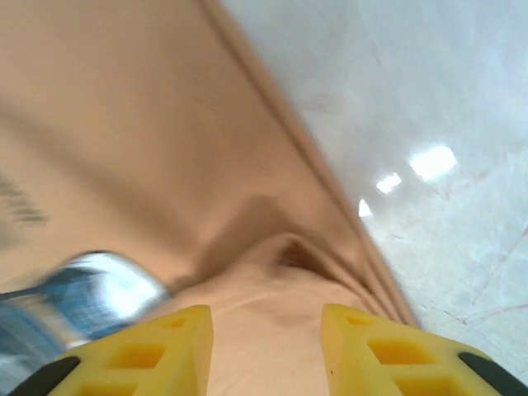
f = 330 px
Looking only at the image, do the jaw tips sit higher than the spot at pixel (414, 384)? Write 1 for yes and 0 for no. 1.
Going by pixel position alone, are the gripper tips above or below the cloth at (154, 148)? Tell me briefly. In the photo, the gripper tips are below the cloth at (154, 148).
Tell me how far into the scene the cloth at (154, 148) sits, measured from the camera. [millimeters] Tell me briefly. The cloth at (154, 148) is at a depth of 103 mm.
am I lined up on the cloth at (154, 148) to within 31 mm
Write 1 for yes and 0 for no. 0
